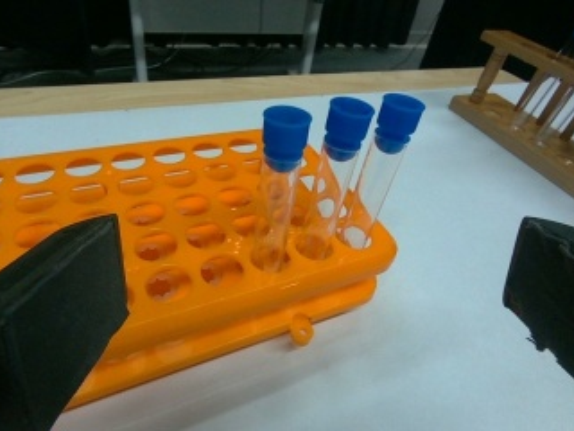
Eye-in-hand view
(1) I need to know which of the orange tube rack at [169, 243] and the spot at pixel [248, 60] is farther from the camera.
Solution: spot at pixel [248, 60]
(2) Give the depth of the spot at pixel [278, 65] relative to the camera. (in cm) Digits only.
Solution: 207.1
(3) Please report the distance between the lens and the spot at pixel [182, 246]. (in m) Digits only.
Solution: 0.170
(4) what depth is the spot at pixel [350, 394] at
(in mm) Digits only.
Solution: 182
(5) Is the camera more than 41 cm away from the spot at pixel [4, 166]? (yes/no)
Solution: no
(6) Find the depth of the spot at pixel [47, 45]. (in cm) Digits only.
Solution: 147.2
